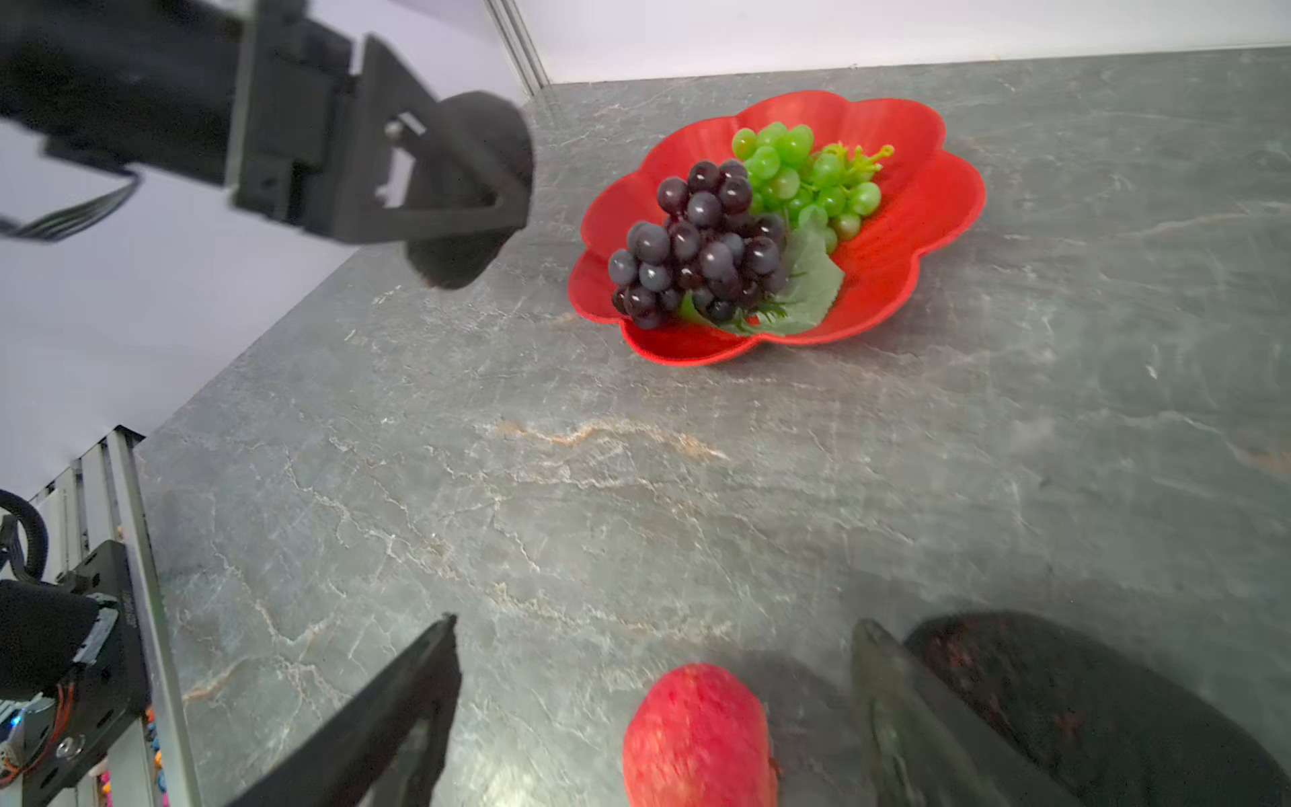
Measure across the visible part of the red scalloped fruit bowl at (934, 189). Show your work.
Actual size ~ 24.3 cm
Edges: (570, 296), (970, 164)
Size in the image = sqrt((970 - 570)**2 + (296 - 164)**2) = 421 px
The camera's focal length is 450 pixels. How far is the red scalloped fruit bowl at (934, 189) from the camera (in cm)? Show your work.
Distance from the camera = focal length * actual size / size in the image = 450 * 24.3 / 421 = 26.0 cm
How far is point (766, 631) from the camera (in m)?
0.200
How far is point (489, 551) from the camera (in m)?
0.270
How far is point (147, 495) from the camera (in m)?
0.431
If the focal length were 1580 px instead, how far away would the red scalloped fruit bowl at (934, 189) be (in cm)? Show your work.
Distance from the camera = focal length * actual size / size in the image = 1580 * 24.3 / 421 = 91.2 cm
